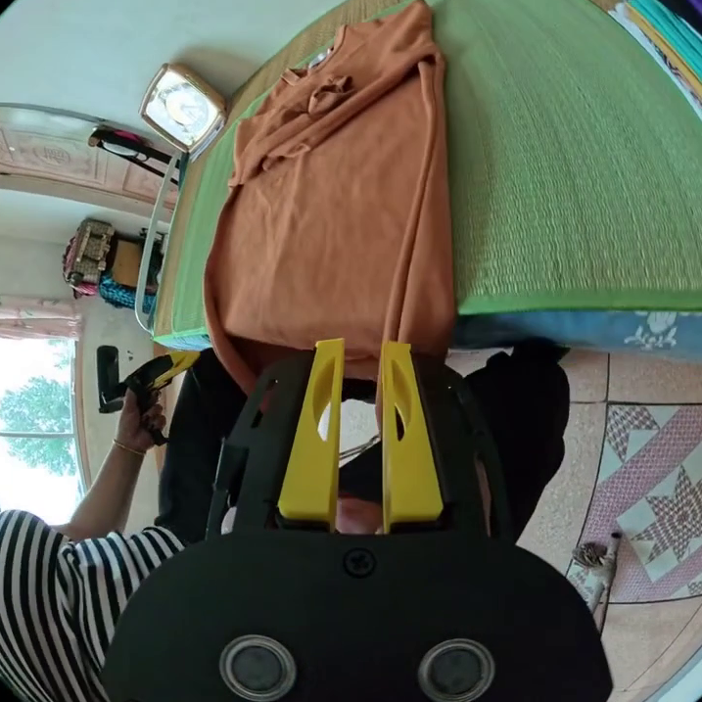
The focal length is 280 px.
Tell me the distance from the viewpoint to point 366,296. 29.5 cm.
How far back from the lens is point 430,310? 23.3 cm.
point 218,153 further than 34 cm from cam Yes.
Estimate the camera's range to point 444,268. 22.9 cm.
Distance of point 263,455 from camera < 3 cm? No.
